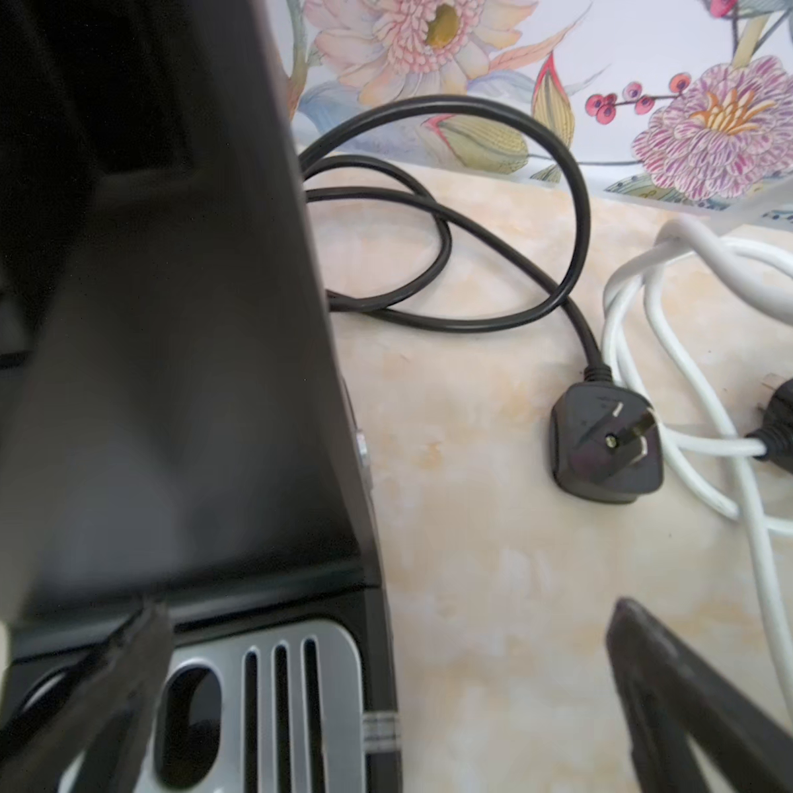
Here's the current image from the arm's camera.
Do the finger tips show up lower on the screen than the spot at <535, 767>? no
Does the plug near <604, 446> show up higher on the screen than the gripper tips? yes
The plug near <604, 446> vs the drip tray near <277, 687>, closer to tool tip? drip tray
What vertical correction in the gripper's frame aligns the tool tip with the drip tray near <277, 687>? down by 48 mm
